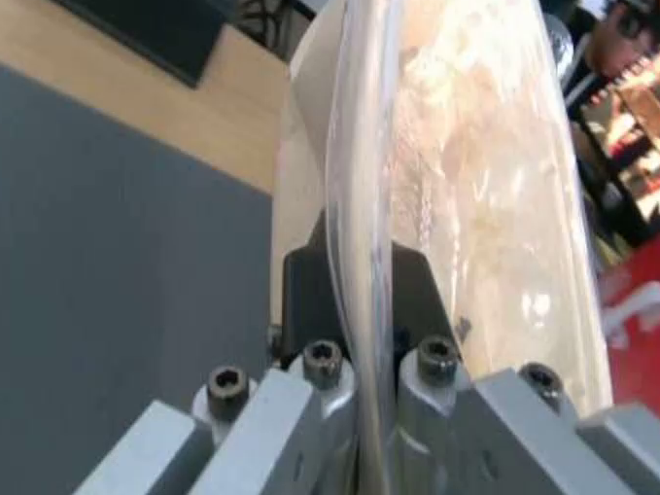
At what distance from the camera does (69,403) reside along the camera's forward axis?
1.021 ft

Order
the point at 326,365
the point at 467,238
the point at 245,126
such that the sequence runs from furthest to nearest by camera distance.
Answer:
the point at 245,126
the point at 467,238
the point at 326,365

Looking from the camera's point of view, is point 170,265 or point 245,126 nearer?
point 170,265

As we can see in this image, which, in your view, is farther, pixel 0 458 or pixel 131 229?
pixel 131 229

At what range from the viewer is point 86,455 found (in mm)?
303

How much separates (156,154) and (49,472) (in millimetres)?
252

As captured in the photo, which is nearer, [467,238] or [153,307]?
[467,238]

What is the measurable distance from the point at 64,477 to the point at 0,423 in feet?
0.150

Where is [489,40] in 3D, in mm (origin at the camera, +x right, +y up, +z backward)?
(61, 60, -186)

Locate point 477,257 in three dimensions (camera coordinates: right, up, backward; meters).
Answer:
(0.053, -0.002, -0.174)

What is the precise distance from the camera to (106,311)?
35.7cm

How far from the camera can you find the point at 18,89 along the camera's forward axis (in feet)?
1.310

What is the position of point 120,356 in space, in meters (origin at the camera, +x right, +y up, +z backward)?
(-0.158, -0.061, -0.348)

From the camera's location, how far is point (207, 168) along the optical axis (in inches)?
19.97

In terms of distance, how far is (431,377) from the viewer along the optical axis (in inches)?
4.05

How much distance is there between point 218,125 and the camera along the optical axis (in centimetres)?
55.6

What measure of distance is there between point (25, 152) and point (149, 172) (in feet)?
0.349

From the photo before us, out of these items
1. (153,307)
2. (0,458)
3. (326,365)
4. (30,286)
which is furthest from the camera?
(153,307)

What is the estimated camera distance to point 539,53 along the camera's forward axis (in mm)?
186

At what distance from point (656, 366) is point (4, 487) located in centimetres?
46.6

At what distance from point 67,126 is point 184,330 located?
0.176m

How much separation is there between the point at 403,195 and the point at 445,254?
22 mm

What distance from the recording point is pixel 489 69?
0.611ft
